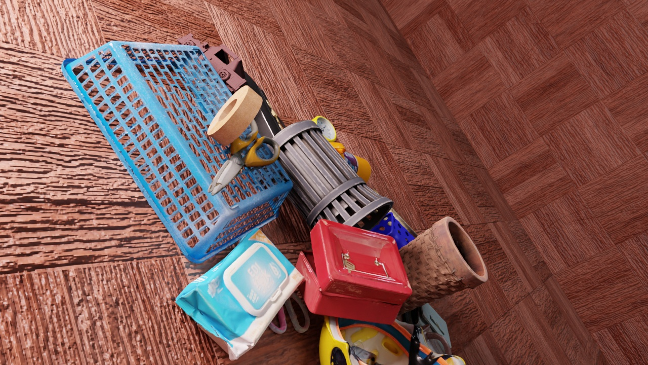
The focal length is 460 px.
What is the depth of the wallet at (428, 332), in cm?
104.9
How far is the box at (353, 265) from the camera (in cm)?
75.2
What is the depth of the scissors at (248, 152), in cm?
71.9
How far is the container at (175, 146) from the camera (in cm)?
75.7
